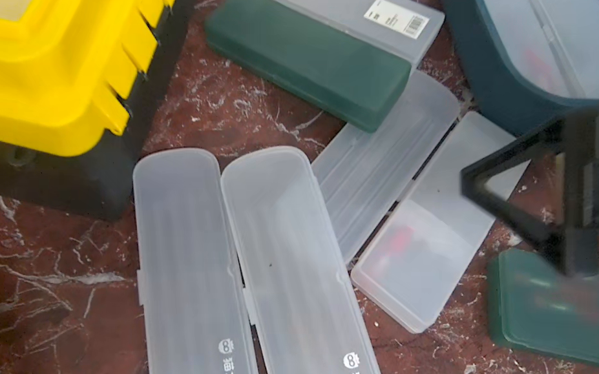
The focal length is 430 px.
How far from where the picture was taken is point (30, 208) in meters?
0.341

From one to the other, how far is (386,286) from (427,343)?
57 mm

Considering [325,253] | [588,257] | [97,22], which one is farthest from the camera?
[325,253]

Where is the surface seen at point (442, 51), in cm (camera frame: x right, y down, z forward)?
(15.1, -13.7, 50.2)

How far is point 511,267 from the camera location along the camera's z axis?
0.368m

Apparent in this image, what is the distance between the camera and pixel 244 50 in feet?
1.381

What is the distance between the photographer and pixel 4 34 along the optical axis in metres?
0.199

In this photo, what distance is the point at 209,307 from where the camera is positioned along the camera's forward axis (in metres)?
0.317

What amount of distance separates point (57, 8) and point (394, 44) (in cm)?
30.7

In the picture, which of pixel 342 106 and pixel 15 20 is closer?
pixel 15 20

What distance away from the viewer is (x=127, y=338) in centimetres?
31.2

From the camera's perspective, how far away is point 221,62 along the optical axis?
0.444m

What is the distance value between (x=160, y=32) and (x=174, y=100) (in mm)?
142

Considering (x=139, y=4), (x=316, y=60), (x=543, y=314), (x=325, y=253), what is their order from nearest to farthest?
(x=139, y=4), (x=325, y=253), (x=543, y=314), (x=316, y=60)

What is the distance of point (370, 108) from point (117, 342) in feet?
0.899

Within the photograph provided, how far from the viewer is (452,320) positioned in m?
0.367

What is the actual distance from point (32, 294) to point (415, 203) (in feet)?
1.041

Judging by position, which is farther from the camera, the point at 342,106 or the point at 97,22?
the point at 342,106

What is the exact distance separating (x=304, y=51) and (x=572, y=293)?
292 millimetres

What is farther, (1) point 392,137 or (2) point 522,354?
(1) point 392,137

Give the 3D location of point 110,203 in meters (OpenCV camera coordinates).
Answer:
(-0.144, 0.012, 0.315)

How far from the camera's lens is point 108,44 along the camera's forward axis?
231mm

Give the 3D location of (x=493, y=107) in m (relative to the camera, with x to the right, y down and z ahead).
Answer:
(0.179, -0.069, 0.440)
